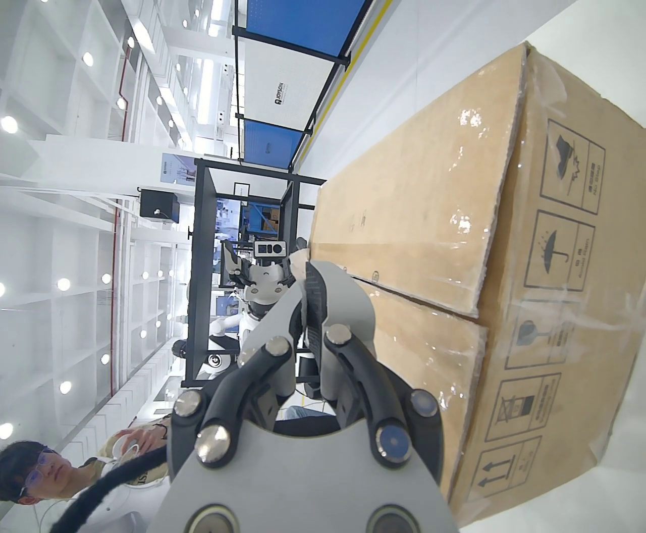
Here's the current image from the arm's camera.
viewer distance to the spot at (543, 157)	9.3 cm
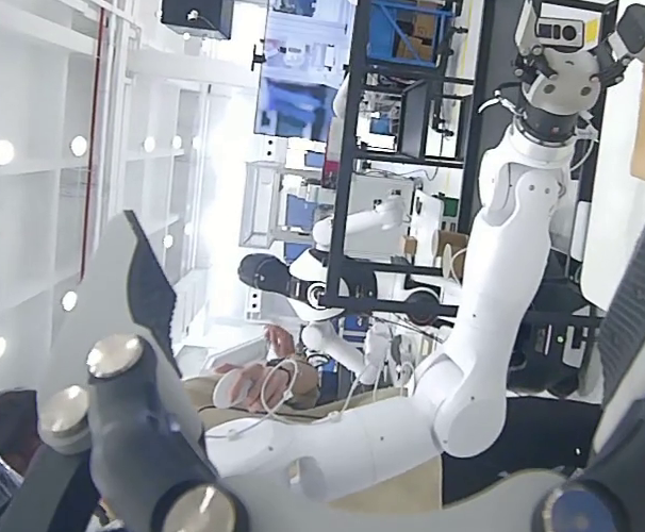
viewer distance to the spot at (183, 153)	563.7 cm
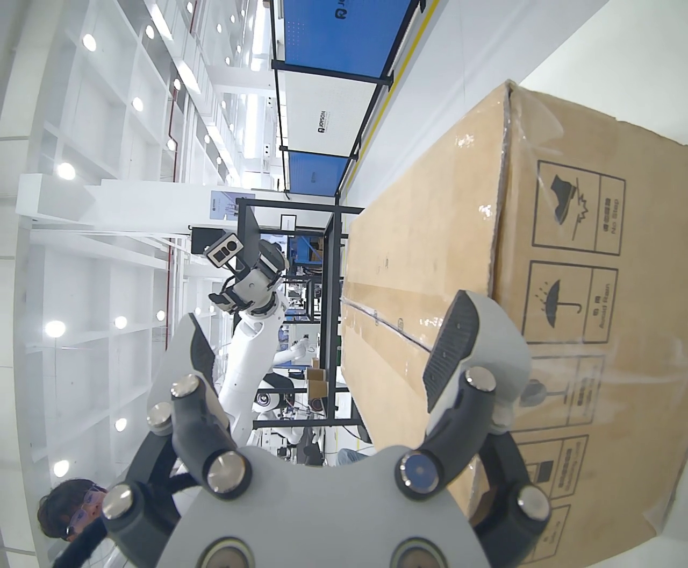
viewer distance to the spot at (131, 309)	390.0 cm
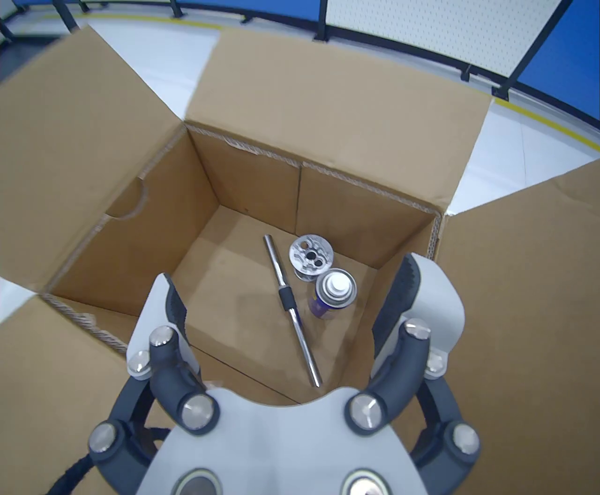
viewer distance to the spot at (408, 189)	21.4 cm
